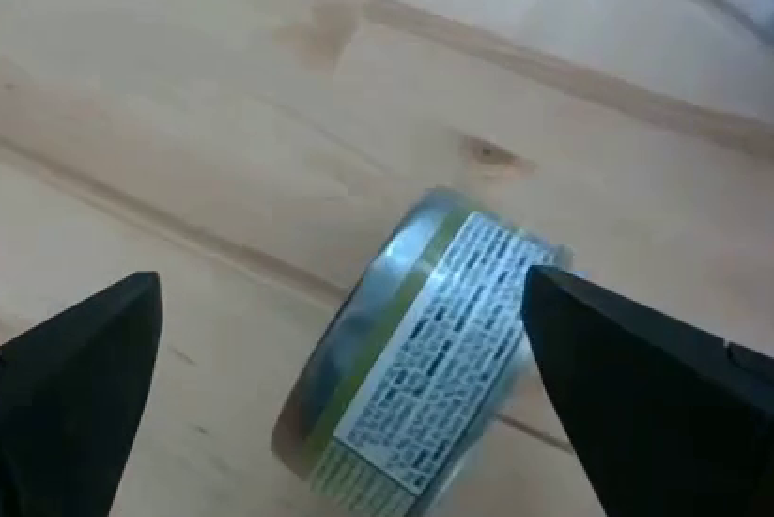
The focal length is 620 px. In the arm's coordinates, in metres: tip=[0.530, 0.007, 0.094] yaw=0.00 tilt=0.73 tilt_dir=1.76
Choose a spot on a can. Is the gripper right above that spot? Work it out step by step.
Can: pixel (425, 358)
Spot straight below the gripper: (363, 325)
Gap right in the image ≈ 0.012 m
Gap up in the image ≈ -0.007 m
Image right, in the arm's axes = (cos(yaw), sin(yaw)) = (cos(0.00), sin(0.00)) = (1.000, 0.000)
Image up, in the arm's axes = (-sin(yaw), cos(yaw)) = (0.000, 1.000)
Move = gap right * image right + gap up * image up = 0.012 * (1.000, 0.000) + (-0.007) * (0.000, 1.000) = (0.012, -0.007) m
New position = tip + move = (0.530, 0.007) + (0.012, -0.007) = (0.542, 0.000) m
Distance to move = sqrt(0.012^2 + (-0.007)^2) = 0.014 m
Lined up (within 0.02 m)? 0.014 < 0.02, so yes
